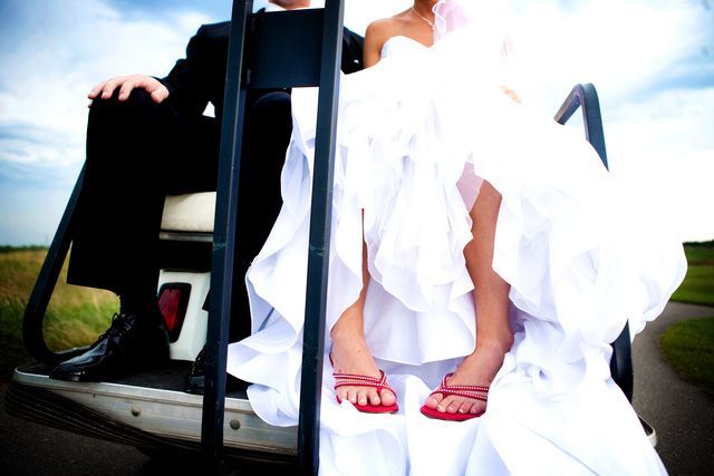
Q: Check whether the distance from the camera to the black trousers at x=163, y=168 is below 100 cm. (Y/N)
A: N
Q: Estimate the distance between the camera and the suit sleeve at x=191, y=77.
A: 165 cm
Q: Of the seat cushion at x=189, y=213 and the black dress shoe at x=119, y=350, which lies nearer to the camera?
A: the black dress shoe
